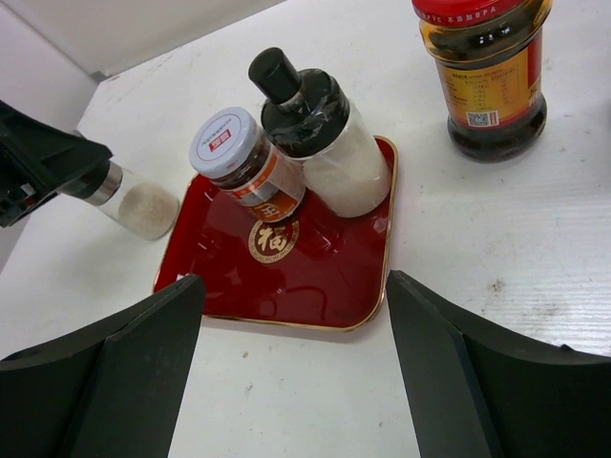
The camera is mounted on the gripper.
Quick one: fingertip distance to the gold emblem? 0.201 m
